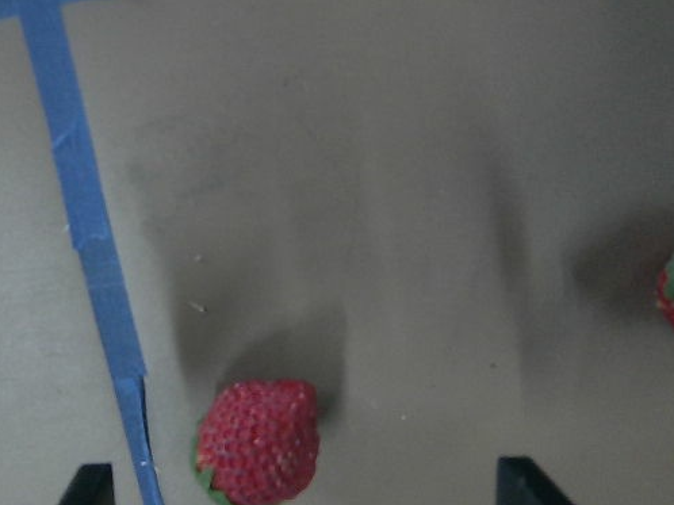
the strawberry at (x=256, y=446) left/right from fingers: left: 1.2 centimeters
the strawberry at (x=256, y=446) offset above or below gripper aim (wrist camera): up: 1.1 centimeters
